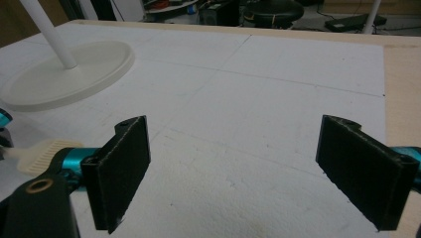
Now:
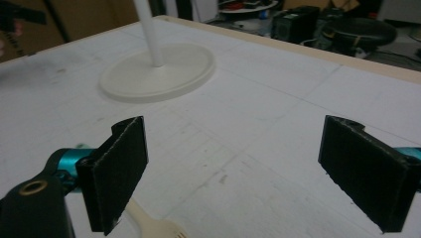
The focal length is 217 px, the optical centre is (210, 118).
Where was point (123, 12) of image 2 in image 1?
[35, 25]
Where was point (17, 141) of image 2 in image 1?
out of view
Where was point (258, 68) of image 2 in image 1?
[177, 51]
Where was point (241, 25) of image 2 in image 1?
[172, 22]
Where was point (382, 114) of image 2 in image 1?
[285, 67]
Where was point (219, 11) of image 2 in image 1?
[146, 12]
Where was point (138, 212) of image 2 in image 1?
hidden
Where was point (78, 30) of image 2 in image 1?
out of view
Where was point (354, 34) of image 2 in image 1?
[270, 13]
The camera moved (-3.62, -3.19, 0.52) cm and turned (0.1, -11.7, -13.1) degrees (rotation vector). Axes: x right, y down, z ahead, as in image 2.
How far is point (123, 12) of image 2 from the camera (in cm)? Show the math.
Match in image 1: (35, 25)
Lens distortion: small
With the camera's turn undone = (35, 25) rotated by (-0.1, 11.7, 13.1) degrees = (120, 8)
Parallax in y = 8 − 12 = -4 px, too small to triangulate
Depth ≈ 180.1 cm
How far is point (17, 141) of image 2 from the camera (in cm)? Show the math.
Match in image 1: out of view, so can't triangulate
Depth ≈ 28.4 cm
